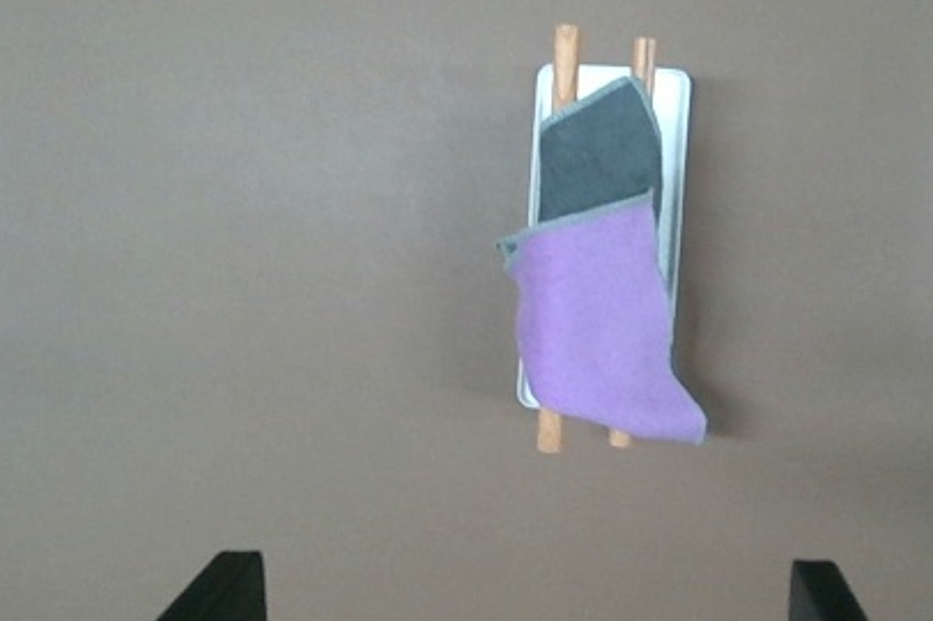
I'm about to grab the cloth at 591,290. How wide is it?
9.2 cm
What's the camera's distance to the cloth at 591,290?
50.4 cm
